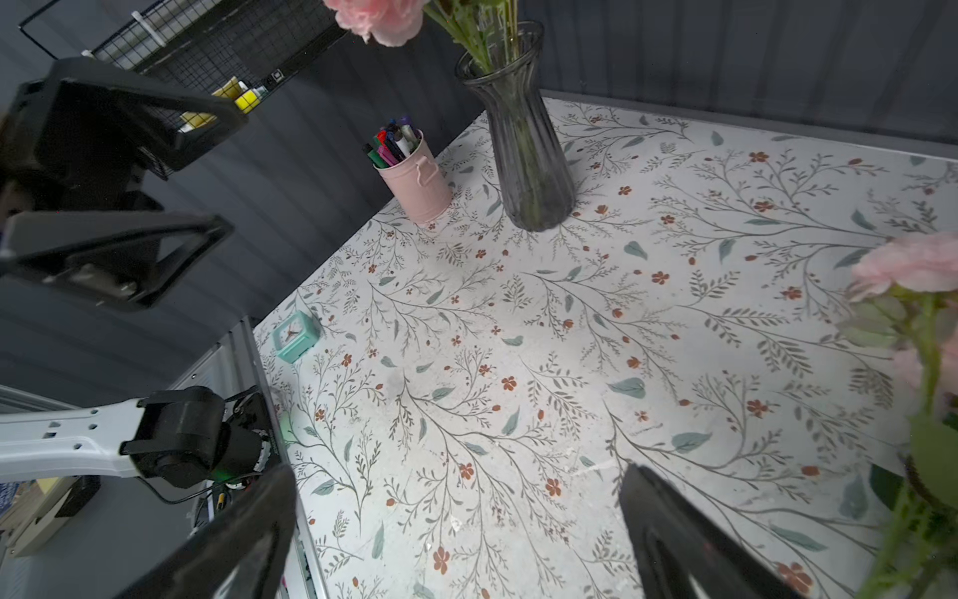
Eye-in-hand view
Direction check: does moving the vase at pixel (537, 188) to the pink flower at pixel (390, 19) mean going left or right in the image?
left

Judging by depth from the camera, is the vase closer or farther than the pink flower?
farther

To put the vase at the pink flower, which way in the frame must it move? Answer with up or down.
up

